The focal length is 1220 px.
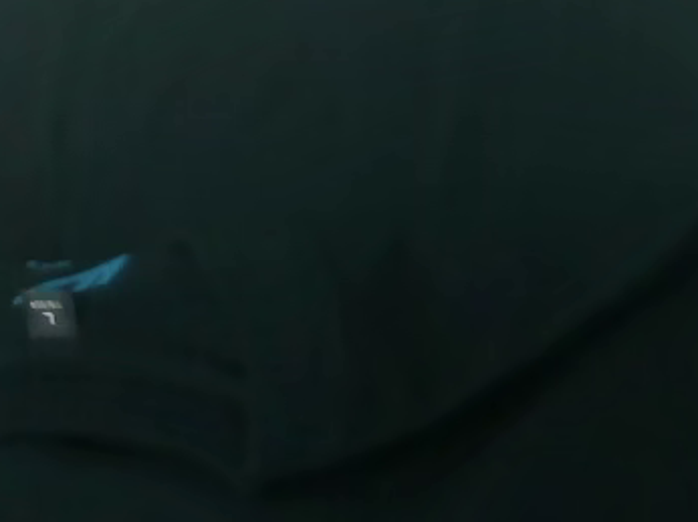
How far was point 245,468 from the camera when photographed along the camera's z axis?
1.054 feet

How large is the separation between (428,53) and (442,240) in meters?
0.074

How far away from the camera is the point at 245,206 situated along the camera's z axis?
0.380 m

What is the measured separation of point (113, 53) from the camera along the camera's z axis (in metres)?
0.465

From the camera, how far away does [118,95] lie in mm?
449

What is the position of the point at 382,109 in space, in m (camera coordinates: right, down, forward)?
(0.010, -0.046, 0.375)

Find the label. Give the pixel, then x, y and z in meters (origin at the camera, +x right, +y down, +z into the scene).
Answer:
[73,277], at (-0.089, 0.005, 0.402)

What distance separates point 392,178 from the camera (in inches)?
14.00

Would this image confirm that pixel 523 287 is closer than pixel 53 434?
Yes

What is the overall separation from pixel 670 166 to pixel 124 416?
16.9 cm

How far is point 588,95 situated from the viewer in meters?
0.336

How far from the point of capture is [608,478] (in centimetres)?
26.7

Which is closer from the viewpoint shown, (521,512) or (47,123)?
(521,512)

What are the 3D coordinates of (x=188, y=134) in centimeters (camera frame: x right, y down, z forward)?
(-5.3, -4.2, 41.6)

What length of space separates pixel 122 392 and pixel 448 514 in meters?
0.122

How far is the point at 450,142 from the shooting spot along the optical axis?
0.351 m

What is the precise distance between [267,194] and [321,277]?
0.045m

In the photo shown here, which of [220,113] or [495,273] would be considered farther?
[220,113]
